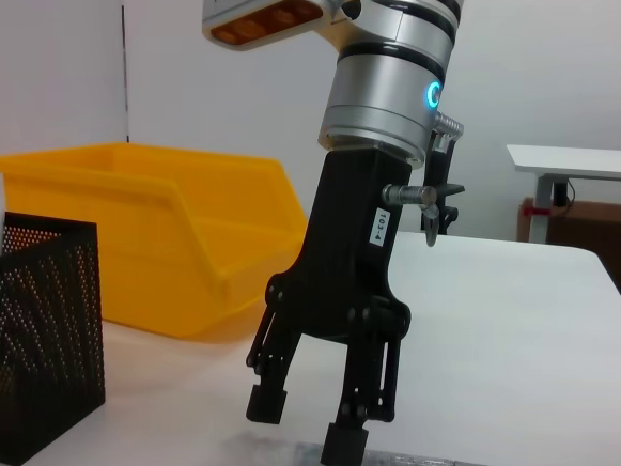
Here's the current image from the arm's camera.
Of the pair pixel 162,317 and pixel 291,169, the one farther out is pixel 291,169.
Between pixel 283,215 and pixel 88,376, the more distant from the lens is pixel 283,215.
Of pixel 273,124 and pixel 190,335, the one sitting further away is pixel 273,124.
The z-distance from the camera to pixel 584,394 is 42.0 centimeters.
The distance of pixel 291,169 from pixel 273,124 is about 6.4 centimeters.
